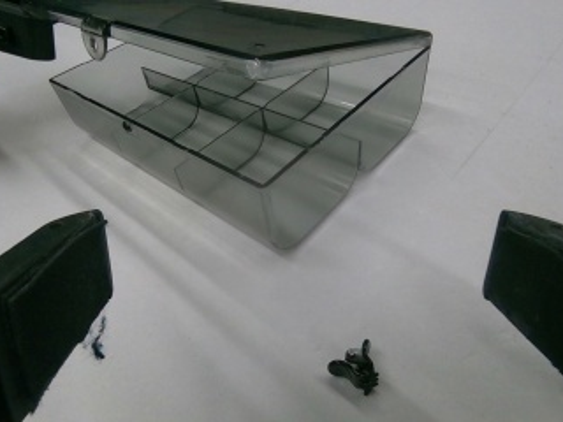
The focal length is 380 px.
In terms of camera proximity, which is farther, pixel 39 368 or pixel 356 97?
pixel 356 97

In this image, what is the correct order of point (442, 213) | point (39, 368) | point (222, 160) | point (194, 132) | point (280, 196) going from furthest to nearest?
point (194, 132) → point (222, 160) → point (442, 213) → point (280, 196) → point (39, 368)

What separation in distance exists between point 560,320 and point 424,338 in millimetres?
64

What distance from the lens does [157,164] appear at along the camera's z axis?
0.625ft

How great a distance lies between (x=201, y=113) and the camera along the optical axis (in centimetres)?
24.2

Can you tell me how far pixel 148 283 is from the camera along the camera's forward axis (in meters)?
0.16

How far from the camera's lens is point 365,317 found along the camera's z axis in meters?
0.14

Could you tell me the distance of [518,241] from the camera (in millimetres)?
79

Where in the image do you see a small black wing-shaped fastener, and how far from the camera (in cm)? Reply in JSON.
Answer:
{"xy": [354, 368], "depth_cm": 12.1}

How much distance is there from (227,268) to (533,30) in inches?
10.95

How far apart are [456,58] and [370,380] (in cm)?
23.1

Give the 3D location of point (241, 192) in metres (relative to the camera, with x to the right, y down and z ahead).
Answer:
(-0.015, -0.007, 0.141)

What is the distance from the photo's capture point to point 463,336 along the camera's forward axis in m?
0.13

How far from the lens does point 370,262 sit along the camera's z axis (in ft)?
0.51

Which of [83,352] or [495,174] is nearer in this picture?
[83,352]

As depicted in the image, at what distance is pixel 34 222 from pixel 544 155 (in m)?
0.26

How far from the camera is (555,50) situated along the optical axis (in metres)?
0.26

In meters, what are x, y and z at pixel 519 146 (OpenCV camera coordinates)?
(0.118, -0.032, 0.194)
